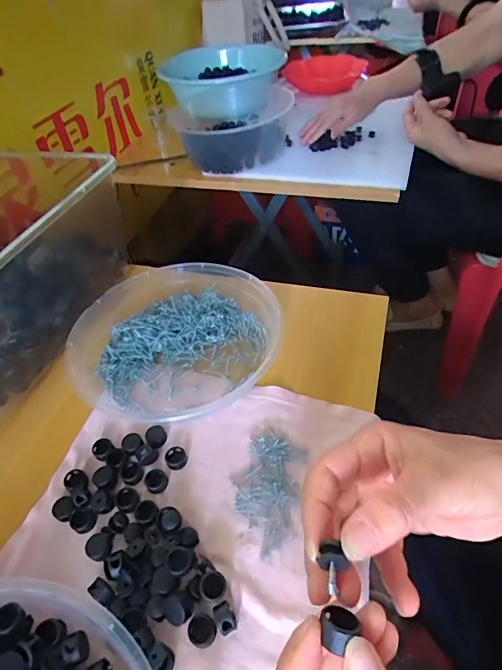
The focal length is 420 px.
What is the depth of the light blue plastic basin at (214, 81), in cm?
99.4
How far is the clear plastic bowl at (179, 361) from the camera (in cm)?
42.9
